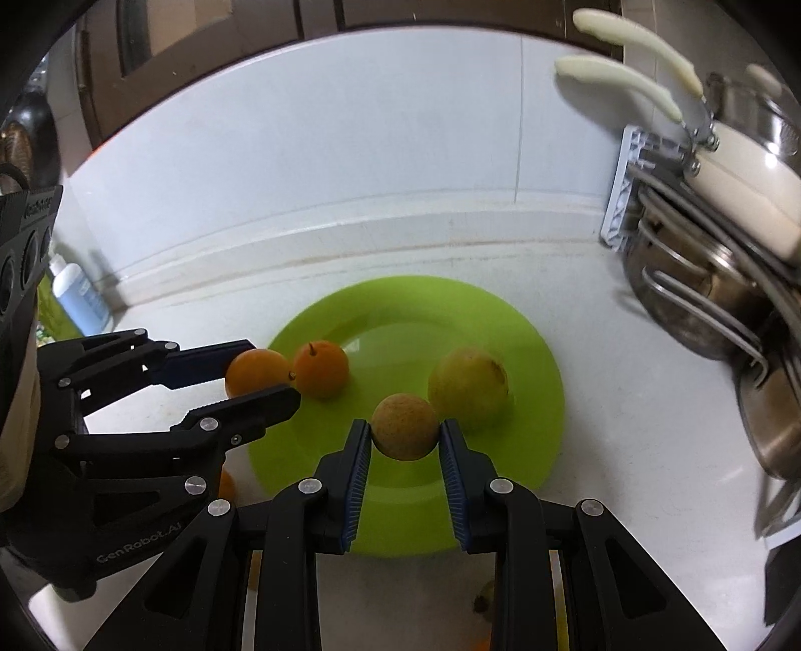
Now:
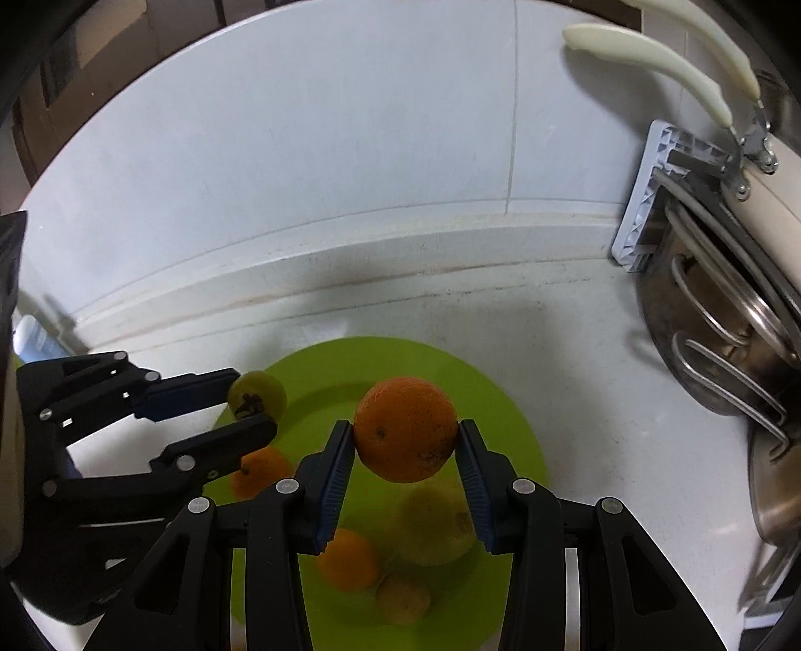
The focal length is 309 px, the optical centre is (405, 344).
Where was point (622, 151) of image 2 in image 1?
[605, 154]
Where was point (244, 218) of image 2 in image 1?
[310, 189]
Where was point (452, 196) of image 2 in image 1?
[474, 184]
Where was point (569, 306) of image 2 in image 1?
[566, 271]
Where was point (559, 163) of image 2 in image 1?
[556, 162]
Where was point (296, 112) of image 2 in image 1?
[364, 111]
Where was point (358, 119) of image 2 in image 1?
[409, 121]
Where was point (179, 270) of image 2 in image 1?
[242, 230]
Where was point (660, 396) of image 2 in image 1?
[647, 336]
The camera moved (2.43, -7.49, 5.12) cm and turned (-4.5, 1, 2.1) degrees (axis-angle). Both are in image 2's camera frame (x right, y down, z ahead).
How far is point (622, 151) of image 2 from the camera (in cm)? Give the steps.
In image 1: (605, 154)
Lens distortion: too large to triangulate
Depth ≈ 18.6 cm
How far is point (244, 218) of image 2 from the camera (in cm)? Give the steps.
In image 1: (310, 189)
Lens distortion: too large to triangulate
Depth ≈ 21.7 cm
